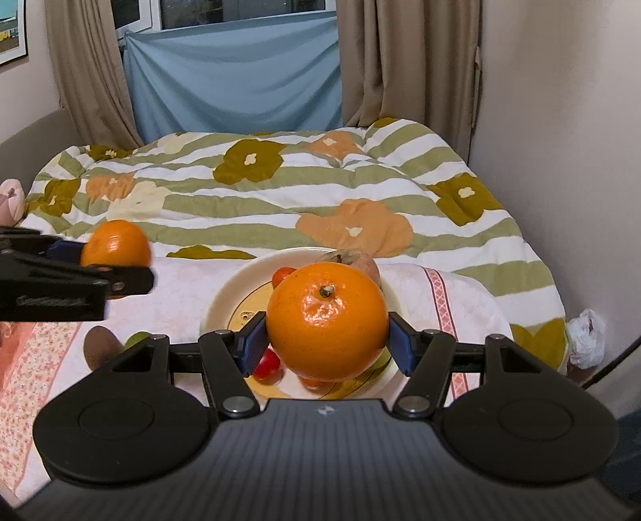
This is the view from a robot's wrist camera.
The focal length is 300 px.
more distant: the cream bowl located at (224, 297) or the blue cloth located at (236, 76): The blue cloth.
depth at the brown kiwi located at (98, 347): 23 cm.
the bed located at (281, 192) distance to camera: 82 cm.
